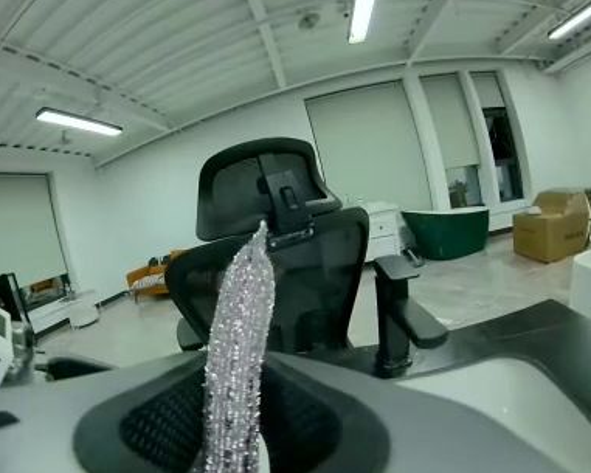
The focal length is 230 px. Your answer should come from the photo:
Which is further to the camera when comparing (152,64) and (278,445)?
(152,64)

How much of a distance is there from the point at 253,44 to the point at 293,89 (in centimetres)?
115.1

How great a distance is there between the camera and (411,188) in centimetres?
337.8

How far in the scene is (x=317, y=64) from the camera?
283.7 centimetres

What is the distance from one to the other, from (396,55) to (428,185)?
188.8 cm

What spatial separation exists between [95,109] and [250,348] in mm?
3561

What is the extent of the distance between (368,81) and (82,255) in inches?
211.85

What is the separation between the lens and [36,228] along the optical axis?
2292 mm

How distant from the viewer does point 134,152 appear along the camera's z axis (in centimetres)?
341.4

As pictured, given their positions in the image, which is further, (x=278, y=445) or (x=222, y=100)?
(x=222, y=100)

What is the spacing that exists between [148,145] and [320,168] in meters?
2.945

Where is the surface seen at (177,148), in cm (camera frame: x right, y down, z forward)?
(-189.2, -149.0, 339.3)

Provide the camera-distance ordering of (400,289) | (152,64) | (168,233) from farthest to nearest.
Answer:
(168,233) > (152,64) > (400,289)

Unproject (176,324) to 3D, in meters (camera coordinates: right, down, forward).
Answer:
(-1.256, 0.972, 2.208)

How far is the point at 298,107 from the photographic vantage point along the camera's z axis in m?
3.243

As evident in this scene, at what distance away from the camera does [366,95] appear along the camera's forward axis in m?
3.201

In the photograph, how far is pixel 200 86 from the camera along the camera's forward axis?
104.37 inches

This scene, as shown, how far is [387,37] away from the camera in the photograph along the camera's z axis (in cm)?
247.5

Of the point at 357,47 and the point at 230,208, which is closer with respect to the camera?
the point at 230,208

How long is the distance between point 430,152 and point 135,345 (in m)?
4.379

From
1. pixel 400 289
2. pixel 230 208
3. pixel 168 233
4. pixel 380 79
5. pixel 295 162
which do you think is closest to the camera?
pixel 400 289

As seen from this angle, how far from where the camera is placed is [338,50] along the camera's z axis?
2.600 meters

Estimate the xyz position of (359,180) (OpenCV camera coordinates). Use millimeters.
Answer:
(930, -799, 3395)
